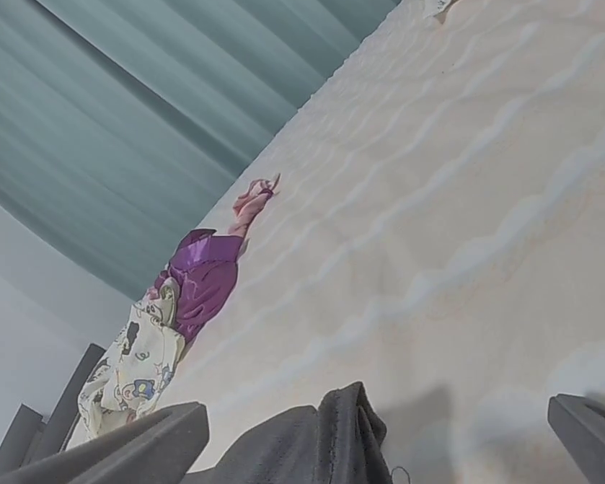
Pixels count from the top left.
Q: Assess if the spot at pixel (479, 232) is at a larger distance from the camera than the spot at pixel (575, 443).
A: Yep
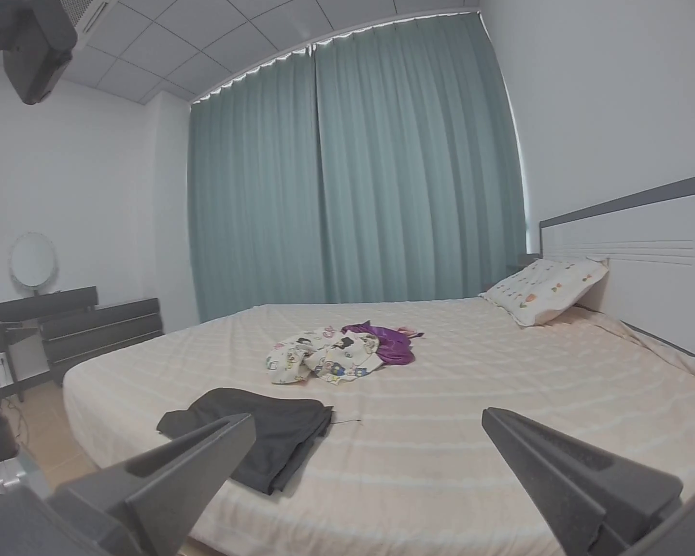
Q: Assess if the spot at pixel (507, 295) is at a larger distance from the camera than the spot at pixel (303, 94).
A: Nope
